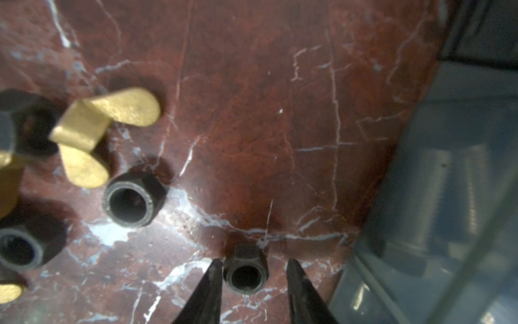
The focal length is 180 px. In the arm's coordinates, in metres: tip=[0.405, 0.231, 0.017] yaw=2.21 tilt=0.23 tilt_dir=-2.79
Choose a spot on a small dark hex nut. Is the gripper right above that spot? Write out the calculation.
Small dark hex nut: pixel (246, 273)
Spot straight below the gripper: (255, 266)
Gap right in the picture: about -0.005 m
Gap up in the picture: about -0.003 m
Picture right, in the arm's axes = (cos(yaw), sin(yaw)) = (cos(2.21), sin(2.21)) = (-0.597, 0.803)
Picture up, in the arm's axes = (-sin(yaw), cos(yaw)) = (-0.803, -0.597)
Move = gap right * picture right + gap up * picture up = -0.005 * (-0.597, 0.803) + (-0.003) * (-0.803, -0.597) = (0.005, -0.002) m
Goal = tip + move = (0.405, 0.231) + (0.005, -0.002) = (0.410, 0.229) m
Length of the move = sqrt(0.005^2 + (-0.002)^2) = 0.005 m
Lined up (within 0.02 m)? 0.005 < 0.02, so yes
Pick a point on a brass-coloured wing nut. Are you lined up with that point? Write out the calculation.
Brass-coloured wing nut: pixel (104, 123)
Spot straight below the gripper: (255, 266)
Gap right in the picture: about -0.057 m
Gap up in the picture: about 0.069 m
Picture right, in the arm's axes = (cos(yaw), sin(yaw)) = (cos(2.21), sin(2.21)) = (-0.597, 0.803)
Picture up, in the arm's axes = (-sin(yaw), cos(yaw)) = (-0.803, -0.597)
Move = gap right * picture right + gap up * picture up = -0.057 * (-0.597, 0.803) + 0.069 * (-0.803, -0.597) = (-0.021, -0.087) m
Goal = tip + move = (0.405, 0.231) + (-0.021, -0.087) = (0.384, 0.144) m
Length of the move = sqrt((-0.021)^2 + (-0.087)^2) = 0.089 m
Lined up (within 0.02 m)? 0.089 >= 0.02, so no
